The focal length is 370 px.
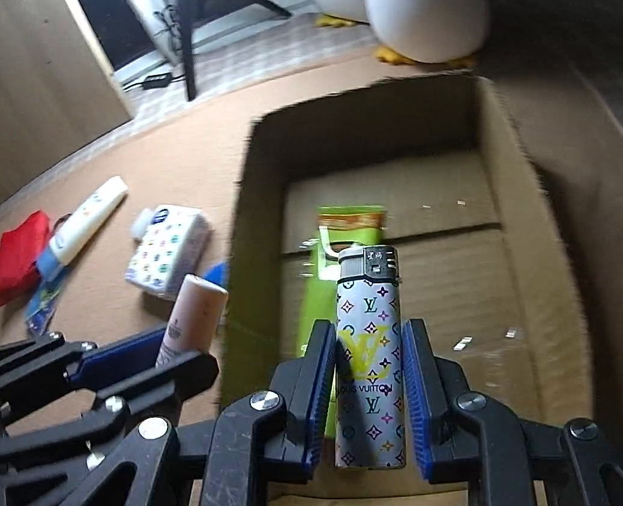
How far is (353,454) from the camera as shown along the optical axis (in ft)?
0.341

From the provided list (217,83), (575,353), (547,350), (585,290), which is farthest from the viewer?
(217,83)

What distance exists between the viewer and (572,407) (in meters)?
0.128

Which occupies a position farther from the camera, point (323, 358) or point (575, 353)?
point (575, 353)

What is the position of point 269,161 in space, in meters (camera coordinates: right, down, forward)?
(-0.033, -0.068, 0.273)

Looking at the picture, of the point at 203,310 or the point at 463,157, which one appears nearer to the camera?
the point at 203,310

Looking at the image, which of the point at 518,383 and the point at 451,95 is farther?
the point at 451,95

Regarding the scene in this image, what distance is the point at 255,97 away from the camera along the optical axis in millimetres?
384

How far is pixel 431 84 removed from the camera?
0.740 ft

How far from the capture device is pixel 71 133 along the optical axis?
486 millimetres

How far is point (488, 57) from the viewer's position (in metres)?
0.303

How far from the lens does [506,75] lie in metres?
0.285

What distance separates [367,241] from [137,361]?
0.511 ft

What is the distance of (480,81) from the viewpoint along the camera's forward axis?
211mm

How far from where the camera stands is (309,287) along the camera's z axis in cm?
23.4

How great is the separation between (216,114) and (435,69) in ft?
0.799

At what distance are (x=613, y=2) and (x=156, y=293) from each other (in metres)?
0.654

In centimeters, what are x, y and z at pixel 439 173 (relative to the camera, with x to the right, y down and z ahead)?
(9.2, -5.8, 25.4)

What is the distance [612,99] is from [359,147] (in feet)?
0.814

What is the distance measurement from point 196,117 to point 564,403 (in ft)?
1.453

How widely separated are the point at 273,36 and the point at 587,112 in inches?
15.96

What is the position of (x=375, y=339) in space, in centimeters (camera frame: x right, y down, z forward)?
(2.1, 2.9, 11.9)

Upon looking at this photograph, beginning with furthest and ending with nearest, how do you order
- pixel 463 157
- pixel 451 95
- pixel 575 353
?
pixel 463 157
pixel 451 95
pixel 575 353
